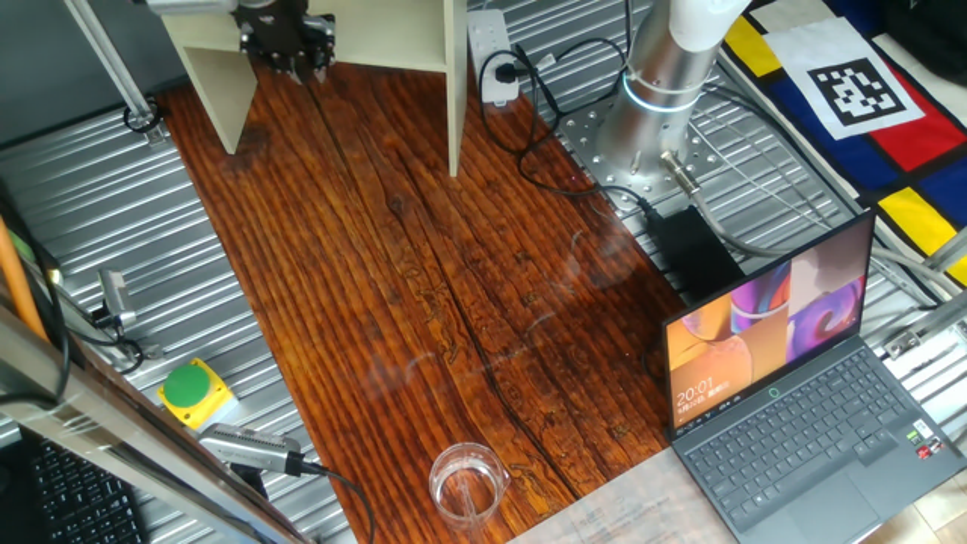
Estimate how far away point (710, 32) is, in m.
0.946
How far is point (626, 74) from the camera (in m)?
1.092
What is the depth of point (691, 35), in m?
0.944
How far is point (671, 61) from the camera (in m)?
0.993
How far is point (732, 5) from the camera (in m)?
0.907
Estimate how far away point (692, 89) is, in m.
1.055
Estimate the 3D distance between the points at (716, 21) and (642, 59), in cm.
12.6
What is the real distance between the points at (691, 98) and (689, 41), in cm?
13.9
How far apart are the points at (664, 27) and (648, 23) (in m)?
0.037
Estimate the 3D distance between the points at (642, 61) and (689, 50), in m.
0.077
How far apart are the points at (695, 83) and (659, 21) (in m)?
0.128
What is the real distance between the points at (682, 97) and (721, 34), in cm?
11.8
